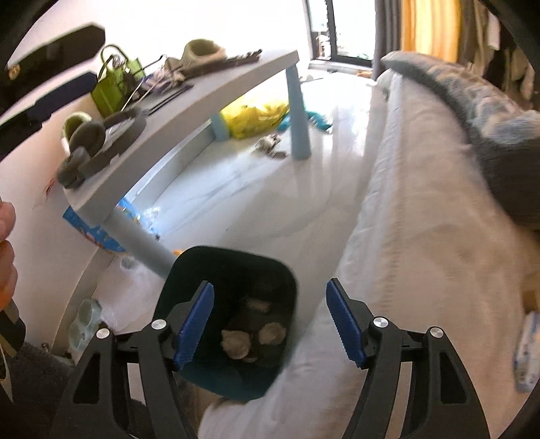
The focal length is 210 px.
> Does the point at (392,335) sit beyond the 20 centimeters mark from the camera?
no
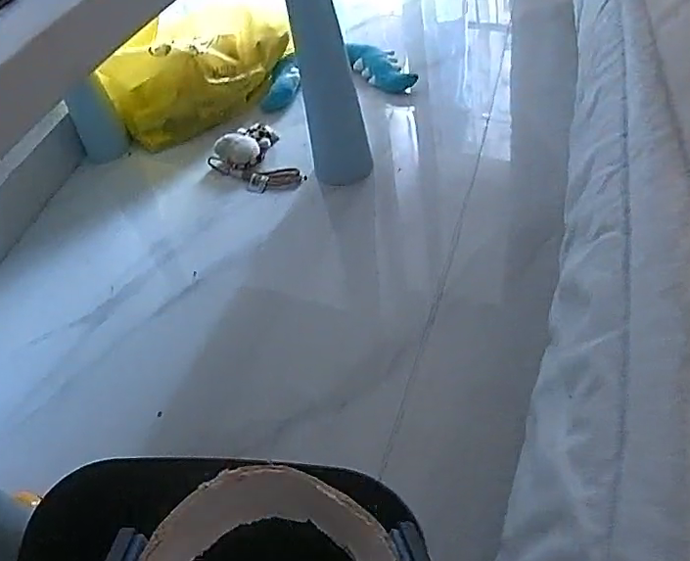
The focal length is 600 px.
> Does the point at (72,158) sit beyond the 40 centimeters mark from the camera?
yes
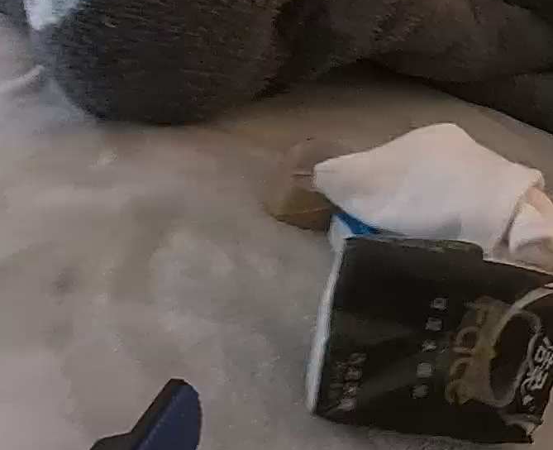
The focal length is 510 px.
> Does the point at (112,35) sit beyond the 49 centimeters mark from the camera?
no
